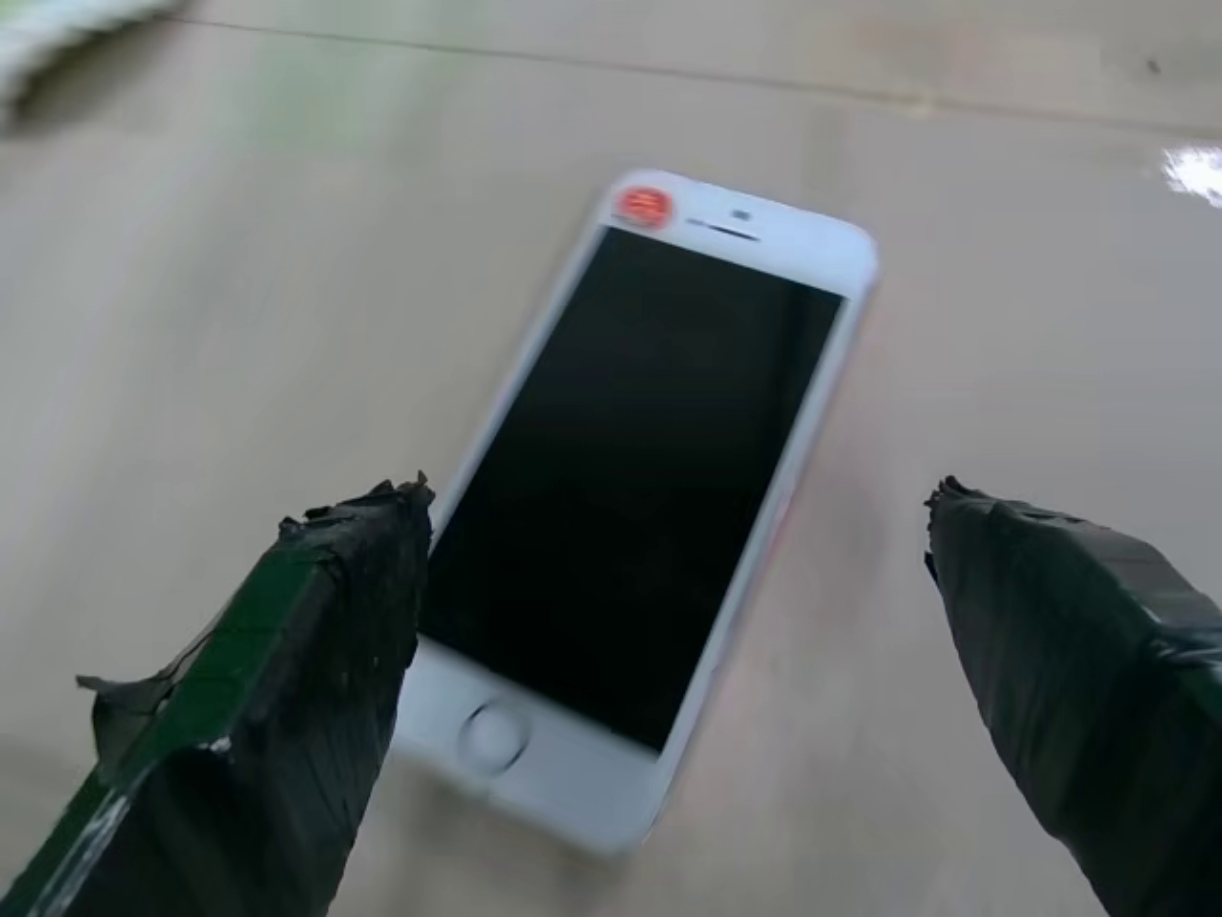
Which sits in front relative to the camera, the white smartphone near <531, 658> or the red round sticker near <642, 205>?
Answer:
white smartphone
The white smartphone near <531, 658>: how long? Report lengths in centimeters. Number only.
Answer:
12.6
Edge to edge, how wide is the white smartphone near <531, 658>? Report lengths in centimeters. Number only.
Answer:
5.7
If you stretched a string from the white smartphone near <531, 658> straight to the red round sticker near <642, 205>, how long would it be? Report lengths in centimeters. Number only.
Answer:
9.7
